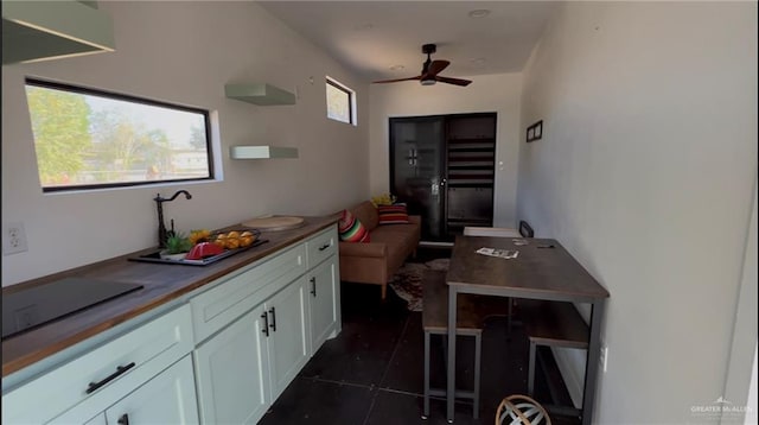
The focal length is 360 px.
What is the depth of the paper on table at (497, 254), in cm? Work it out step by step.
Opposite edges: (475, 250), (518, 255)
True size ~ 26.9 cm
Size in the image = sqrt((518 - 475)**2 + (255 - 250)**2) = 43 px
Depth = focal length * true size / size in the image = 360 * 26.9 / 43 = 225.2 cm
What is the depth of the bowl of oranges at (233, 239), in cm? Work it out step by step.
Opposite edges: (209, 241), (257, 235)
True size ~ 25.7 cm
Size in the image = sqrt((257 - 209)**2 + (241 - 235)**2) = 48 px
Depth = focal length * true size / size in the image = 360 * 25.7 / 48 = 192.8 cm
